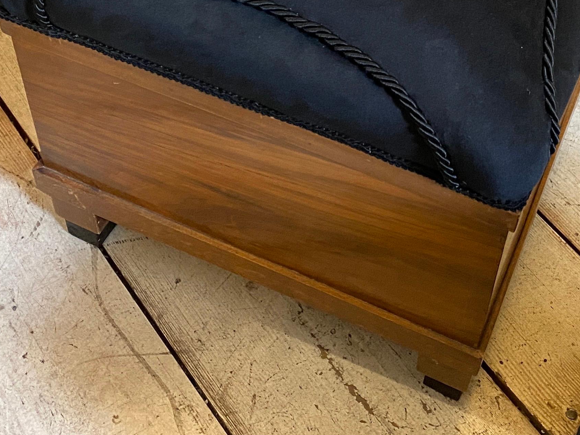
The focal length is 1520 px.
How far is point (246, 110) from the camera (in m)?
1.09
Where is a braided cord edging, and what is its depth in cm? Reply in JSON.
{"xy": [275, 13], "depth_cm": 103.4}
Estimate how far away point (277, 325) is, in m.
1.25
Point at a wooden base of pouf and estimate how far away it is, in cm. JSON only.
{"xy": [274, 202], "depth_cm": 114.8}
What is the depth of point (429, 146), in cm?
102.6
